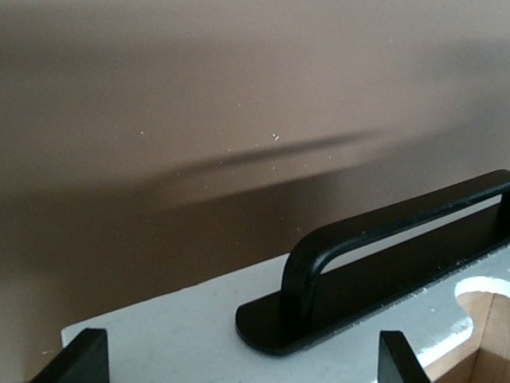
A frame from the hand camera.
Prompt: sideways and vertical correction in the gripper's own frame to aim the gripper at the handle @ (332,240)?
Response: right: 3.5 centimeters; up: 2.8 centimeters

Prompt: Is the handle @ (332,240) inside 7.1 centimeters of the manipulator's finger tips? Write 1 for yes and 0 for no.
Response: 1

